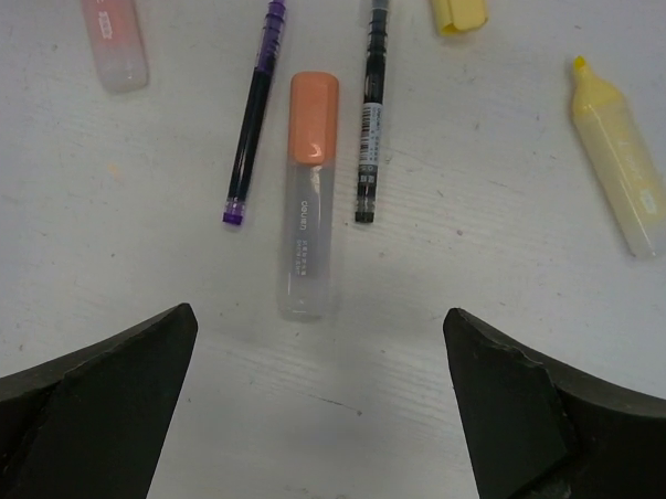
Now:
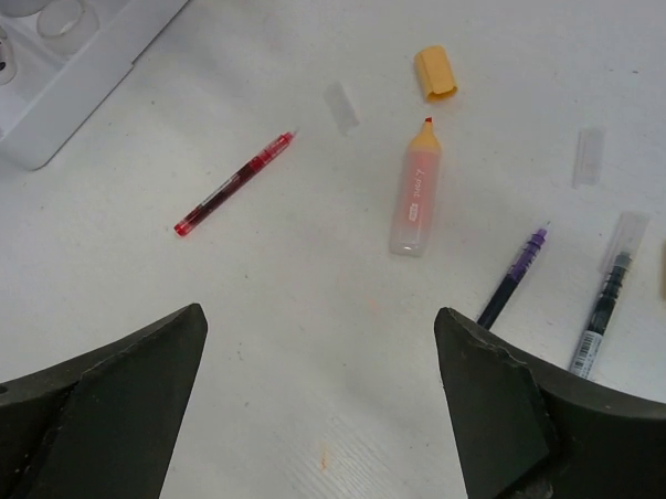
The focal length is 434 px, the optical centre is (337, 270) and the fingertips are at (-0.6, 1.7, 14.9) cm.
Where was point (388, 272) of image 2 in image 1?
[117, 121]
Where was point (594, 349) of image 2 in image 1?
[375, 123]
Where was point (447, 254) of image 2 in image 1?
[180, 70]
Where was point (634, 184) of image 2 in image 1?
out of view
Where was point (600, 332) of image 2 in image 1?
[377, 100]
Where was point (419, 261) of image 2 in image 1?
[148, 89]
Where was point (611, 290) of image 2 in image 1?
[376, 44]
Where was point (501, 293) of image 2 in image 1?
[254, 95]
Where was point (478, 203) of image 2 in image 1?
out of view
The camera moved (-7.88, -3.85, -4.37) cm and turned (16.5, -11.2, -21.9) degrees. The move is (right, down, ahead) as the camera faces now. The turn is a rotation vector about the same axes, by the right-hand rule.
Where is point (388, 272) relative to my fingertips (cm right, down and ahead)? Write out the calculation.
In image 1: (117, 121)
Lens distortion: small
Without the rotation = (117, 121) rotated by (-16.5, 11.2, 21.9) degrees = (264, 208)
Disparity in x = 264 - 388 = -124 px
Pixels from centre = 264 - 337 = -73 px
Depth = (focal length * move right - pixels from centre * move ahead) / disparity = (434 * (-7.88) - (-73) * (-4.37)) / (-124) = (-3419.92 - 319.01) / (-124) = -3738.93 / (-124) = 30.2 cm
Right of the camera = (x - centre x) * depth / focal length = (388 - 337) * 30.2 / 434 = 3.5 cm
Down from the camera = (y - centre y) * depth / focal length = (272 - 270) * 30.2 / 434 = 0.1 cm
Offset = (right, down, depth) - fingertips = (3.5, 0.1, 30.2) - (-0.6, 1.7, 14.9) = (4.1, -1.6, 15.3) cm
Between the fingers? no
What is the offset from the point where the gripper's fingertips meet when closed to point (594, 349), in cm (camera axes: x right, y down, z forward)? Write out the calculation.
In image 1: (375, 123)
Lens distortion: small
Without the rotation = (375, 123) rotated by (-16.5, 11.2, 21.9) degrees = (487, 288)
Disparity in x = 487 - 594 = -107 px
Pixels from centre = 487 - 337 = 150 px
Depth = (focal length * move right - pixels from centre * move ahead) / disparity = (434 * (-7.88) - 150 * (-4.37)) / (-107) = (-3419.92 - (-655.5)) / (-107) = -2764.42 / (-107) = 25.8 cm
Right of the camera ~ 15.5 cm
Down from the camera ~ 4.8 cm
Offset = (right, down, depth) - fingertips = (15.5, 4.8, 25.8) - (-0.6, 1.7, 14.9) = (16.1, 3.1, 10.9) cm
Between the fingers? no
